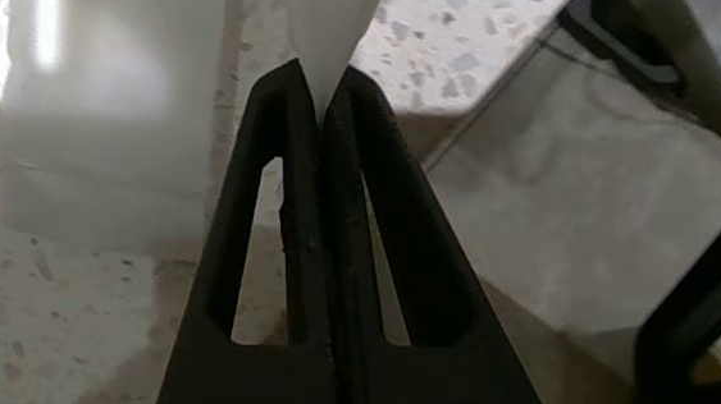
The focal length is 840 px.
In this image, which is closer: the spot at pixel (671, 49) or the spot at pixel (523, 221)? The spot at pixel (671, 49), I think.
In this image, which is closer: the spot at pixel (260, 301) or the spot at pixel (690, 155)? The spot at pixel (260, 301), I think.
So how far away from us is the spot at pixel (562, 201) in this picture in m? Approximately 1.23 m.
